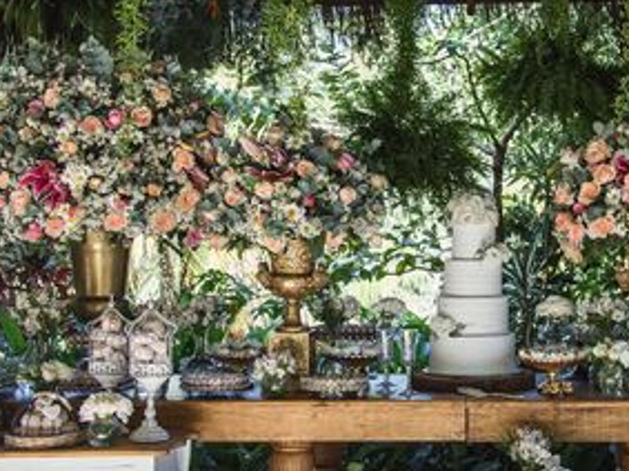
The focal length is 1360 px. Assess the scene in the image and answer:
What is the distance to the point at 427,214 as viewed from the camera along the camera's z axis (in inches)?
301

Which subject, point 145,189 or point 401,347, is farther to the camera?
point 401,347

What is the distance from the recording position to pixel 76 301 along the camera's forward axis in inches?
238

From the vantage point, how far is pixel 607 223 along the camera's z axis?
16.7 ft

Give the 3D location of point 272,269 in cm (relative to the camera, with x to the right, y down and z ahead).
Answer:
(-17, 14, 549)

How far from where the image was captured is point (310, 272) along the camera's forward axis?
216 inches

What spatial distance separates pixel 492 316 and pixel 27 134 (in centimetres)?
201

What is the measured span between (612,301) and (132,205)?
198 cm

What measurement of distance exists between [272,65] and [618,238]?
1.88 meters

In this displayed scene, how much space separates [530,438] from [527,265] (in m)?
2.77

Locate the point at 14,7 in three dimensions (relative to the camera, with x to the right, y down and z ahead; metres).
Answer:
(-1.34, -1.02, 6.28)

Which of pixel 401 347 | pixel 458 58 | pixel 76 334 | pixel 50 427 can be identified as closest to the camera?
pixel 50 427

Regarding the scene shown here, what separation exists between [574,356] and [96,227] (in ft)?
6.55

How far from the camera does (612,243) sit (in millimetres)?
5245

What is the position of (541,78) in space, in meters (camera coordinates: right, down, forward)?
(1.00, -0.69, 5.93)

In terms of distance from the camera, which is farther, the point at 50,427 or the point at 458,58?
the point at 458,58

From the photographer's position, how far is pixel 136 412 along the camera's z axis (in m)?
5.38

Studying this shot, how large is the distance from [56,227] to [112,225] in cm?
22

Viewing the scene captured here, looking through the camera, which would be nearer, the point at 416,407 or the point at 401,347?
the point at 416,407

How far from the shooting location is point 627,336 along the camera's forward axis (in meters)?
5.42

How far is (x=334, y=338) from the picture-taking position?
569cm

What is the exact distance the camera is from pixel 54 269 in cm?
785

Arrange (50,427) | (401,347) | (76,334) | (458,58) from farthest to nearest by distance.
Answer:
(458,58)
(401,347)
(76,334)
(50,427)
